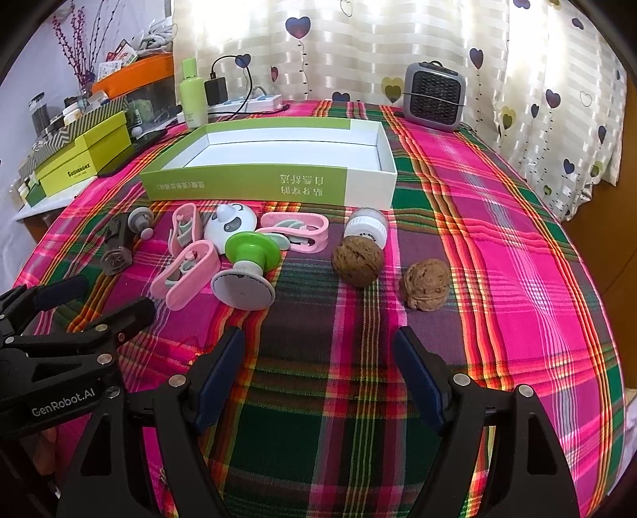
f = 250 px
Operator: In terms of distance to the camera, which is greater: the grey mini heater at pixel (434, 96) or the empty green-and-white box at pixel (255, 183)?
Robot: My answer is the grey mini heater.
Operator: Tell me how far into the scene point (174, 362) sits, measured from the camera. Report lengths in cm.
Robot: It's roughly 10.8 cm from the lens.
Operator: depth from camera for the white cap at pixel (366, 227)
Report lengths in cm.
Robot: The camera is 14.3 cm from the white cap at pixel (366, 227).
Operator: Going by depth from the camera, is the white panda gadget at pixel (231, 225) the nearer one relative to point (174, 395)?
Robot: no
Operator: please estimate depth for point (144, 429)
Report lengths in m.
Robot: About 0.081 m.
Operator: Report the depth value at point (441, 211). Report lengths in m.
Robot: Estimated at 0.192 m.
